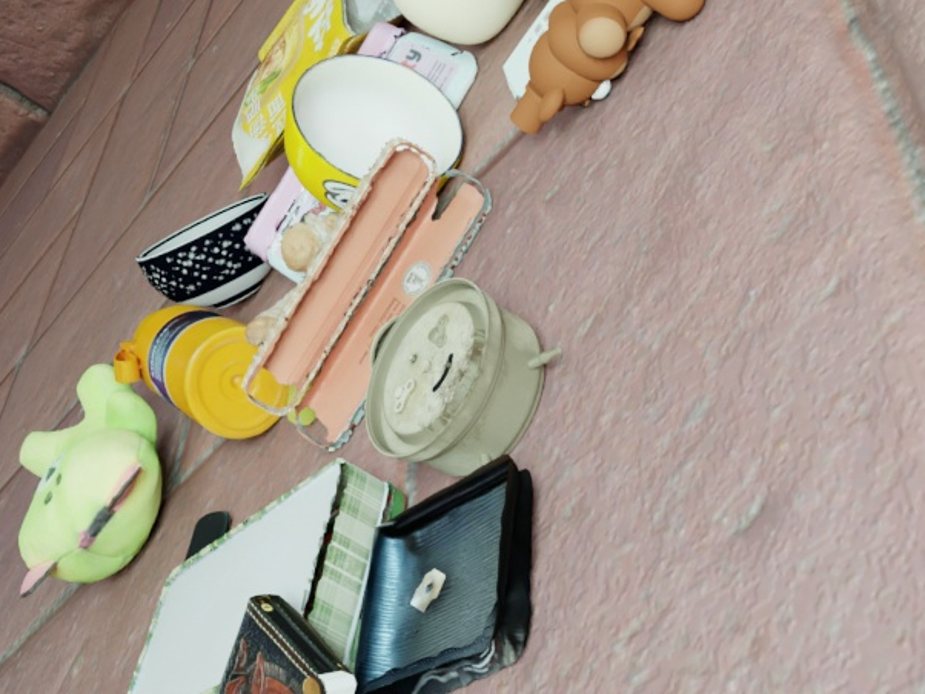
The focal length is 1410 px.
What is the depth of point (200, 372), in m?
1.010
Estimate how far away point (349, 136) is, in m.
0.986
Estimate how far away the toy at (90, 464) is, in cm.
107.5
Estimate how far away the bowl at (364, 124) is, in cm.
93.1
